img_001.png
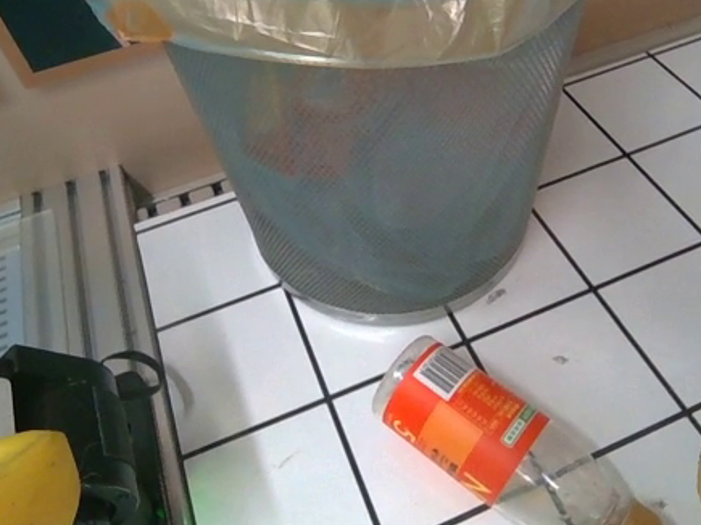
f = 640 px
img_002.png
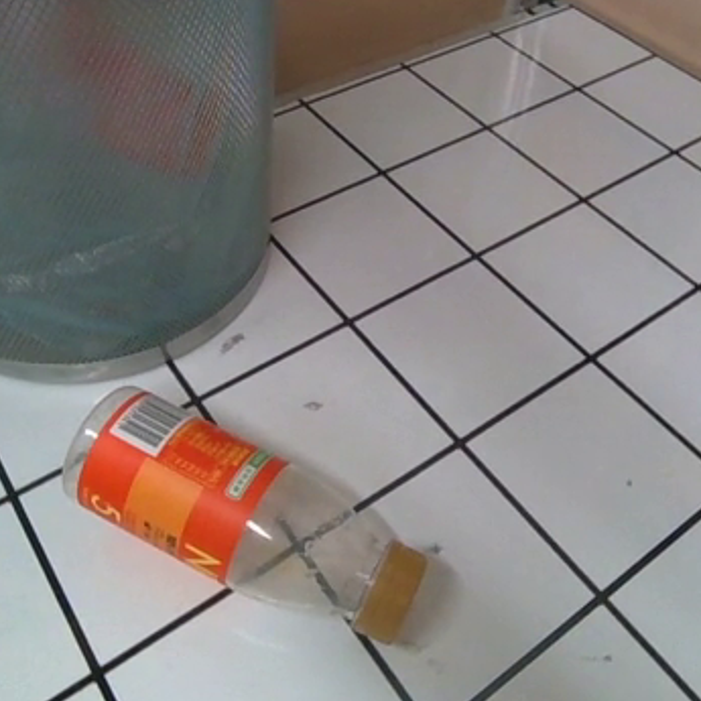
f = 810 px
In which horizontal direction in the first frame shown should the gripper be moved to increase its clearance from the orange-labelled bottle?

Left.

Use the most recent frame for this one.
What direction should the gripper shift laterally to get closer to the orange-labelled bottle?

Left.

